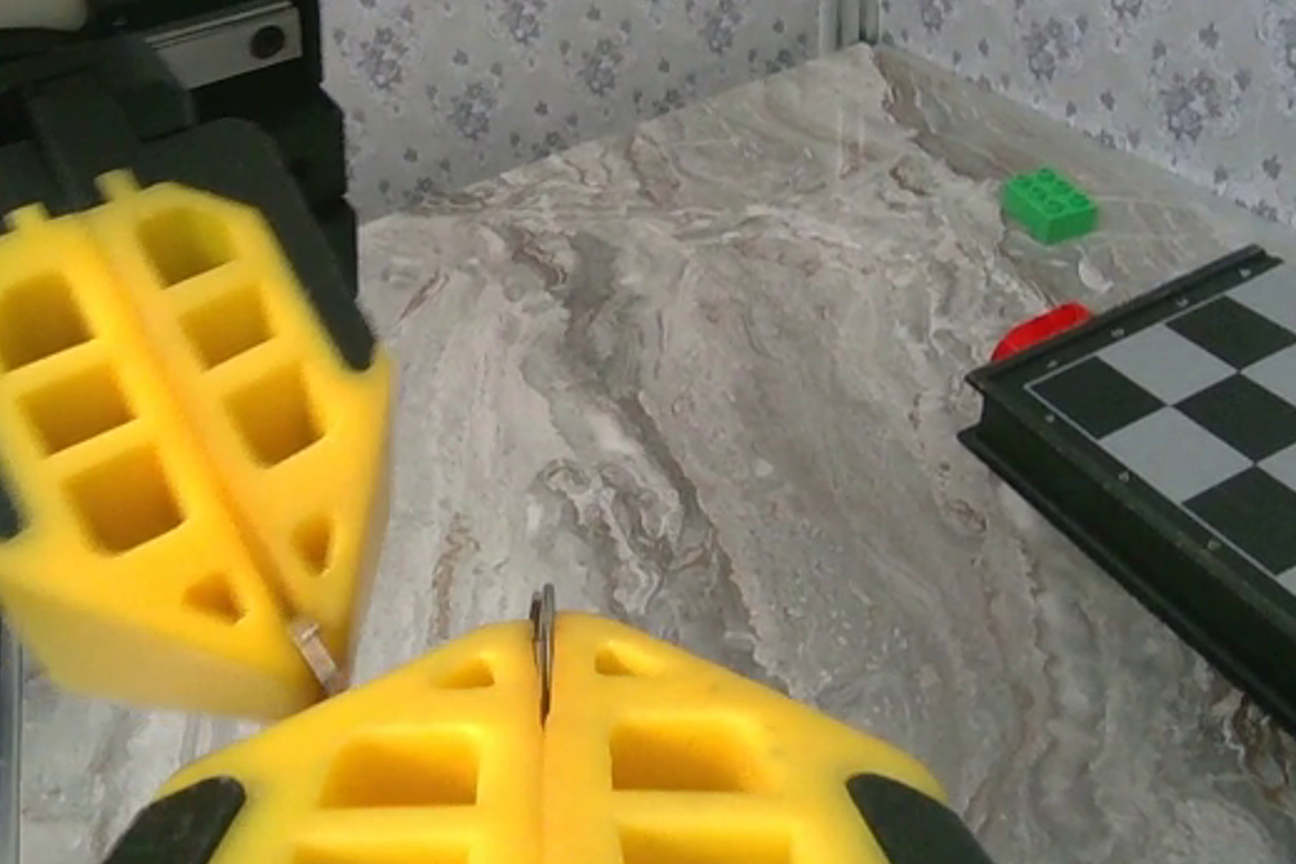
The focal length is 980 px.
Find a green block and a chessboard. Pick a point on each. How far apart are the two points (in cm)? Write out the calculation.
Green block: at (1042, 201), depth ≈ 58.3 cm
Chessboard: at (1164, 425), depth ≈ 41.1 cm
Offset in the image plane ≈ 11.9 cm
Depth offset = 58.3 − 41.1 = 17.2 cm
Total distance = √(offset in the image plane² + depth offset²) = √(11.9² + 17.2²) = 20.9 cm
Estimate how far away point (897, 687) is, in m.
0.383
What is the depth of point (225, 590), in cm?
10.7
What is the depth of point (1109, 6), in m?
0.640
